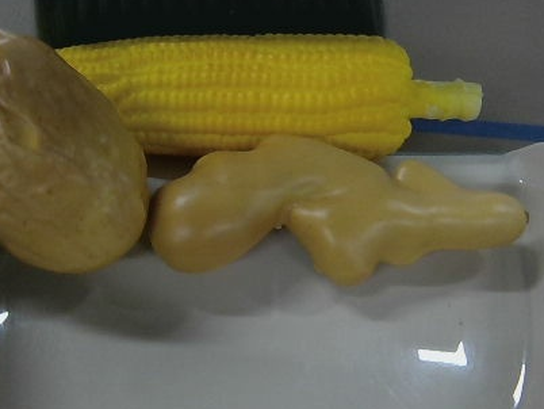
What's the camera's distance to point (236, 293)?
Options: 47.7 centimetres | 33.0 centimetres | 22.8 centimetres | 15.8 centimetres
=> 22.8 centimetres
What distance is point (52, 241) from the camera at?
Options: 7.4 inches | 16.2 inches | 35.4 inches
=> 7.4 inches
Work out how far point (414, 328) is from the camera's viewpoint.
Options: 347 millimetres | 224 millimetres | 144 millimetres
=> 224 millimetres
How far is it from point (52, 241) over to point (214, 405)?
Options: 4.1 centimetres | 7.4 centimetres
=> 7.4 centimetres
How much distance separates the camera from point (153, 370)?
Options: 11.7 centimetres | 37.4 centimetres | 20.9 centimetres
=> 20.9 centimetres
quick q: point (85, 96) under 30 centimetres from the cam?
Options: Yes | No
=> Yes
